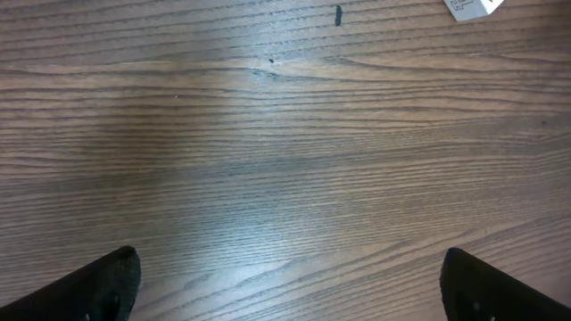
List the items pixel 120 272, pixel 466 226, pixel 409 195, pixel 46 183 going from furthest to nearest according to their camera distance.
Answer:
pixel 466 226 > pixel 409 195 > pixel 46 183 > pixel 120 272

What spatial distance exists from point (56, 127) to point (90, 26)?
68 mm

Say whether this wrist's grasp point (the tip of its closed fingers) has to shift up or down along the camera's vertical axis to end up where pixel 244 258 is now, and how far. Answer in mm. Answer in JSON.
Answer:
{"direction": "down", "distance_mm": 46}

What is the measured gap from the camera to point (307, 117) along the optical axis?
0.714 feet

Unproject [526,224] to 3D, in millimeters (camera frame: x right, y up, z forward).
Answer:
(252, -66, 301)

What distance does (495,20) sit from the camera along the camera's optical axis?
0.230 m

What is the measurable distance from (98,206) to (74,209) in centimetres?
1.5

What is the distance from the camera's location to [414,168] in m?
0.251

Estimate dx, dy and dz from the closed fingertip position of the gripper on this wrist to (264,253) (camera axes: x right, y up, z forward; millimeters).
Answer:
(-18, -44, 147)

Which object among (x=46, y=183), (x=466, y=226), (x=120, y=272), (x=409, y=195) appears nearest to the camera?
(x=120, y=272)

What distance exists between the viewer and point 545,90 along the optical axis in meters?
0.259

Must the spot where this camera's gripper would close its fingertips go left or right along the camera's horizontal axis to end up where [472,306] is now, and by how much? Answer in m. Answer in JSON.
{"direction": "right", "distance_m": 0.050}

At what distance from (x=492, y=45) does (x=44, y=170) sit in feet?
1.136

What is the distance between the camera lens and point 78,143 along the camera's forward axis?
0.620 feet

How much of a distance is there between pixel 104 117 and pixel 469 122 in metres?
0.286

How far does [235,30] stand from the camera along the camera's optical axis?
0.192 m

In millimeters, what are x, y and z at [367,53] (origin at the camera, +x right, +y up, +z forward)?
(60, 80, 215)

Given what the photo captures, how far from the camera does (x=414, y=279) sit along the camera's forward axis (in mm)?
287

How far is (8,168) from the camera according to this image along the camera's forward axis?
0.184 m

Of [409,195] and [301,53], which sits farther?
[409,195]

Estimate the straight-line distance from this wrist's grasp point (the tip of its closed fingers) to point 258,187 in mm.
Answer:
132

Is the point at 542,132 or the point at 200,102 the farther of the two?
the point at 542,132

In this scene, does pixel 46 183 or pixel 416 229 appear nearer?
pixel 46 183

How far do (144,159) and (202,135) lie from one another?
42 millimetres

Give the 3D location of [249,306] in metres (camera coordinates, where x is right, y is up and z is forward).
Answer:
(-0.033, -0.127, 0.253)

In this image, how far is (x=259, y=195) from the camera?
0.743ft

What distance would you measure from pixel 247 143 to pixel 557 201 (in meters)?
0.330
